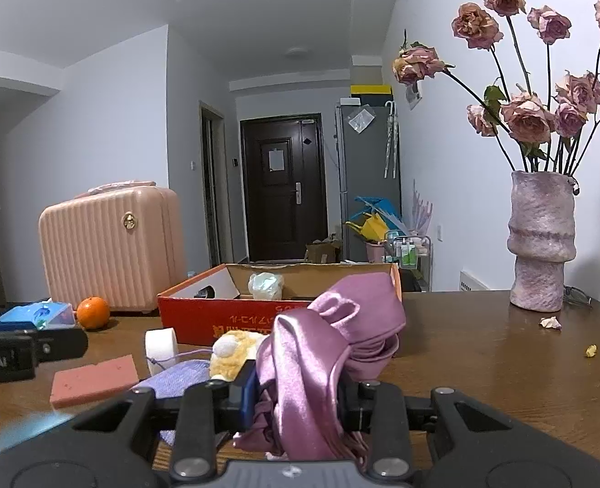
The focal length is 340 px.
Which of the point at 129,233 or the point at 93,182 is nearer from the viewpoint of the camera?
the point at 129,233

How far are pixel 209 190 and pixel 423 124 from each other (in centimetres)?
260.6

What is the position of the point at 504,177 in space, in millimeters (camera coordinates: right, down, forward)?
(705, -254, 1013)

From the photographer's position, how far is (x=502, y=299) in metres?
0.561

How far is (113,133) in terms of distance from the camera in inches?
105.76

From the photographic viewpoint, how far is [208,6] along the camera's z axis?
236.0 centimetres

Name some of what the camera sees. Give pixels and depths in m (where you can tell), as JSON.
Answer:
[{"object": "bunched purple satin cloth", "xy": [338, 324]}, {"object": "petal", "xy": [550, 322], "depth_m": 0.406}]

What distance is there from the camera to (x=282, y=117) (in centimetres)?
469.5

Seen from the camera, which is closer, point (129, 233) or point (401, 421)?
point (401, 421)

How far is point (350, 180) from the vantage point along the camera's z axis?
119.25 inches

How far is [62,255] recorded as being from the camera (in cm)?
56.5

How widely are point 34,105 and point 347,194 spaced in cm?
359.9

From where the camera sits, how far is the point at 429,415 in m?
0.082

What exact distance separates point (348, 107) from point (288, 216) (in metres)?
2.256

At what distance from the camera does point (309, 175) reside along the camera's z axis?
189.94 inches

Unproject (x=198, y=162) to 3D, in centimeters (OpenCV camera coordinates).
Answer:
(-105.4, -87.0, 338.8)

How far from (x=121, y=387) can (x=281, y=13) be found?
334.6 cm
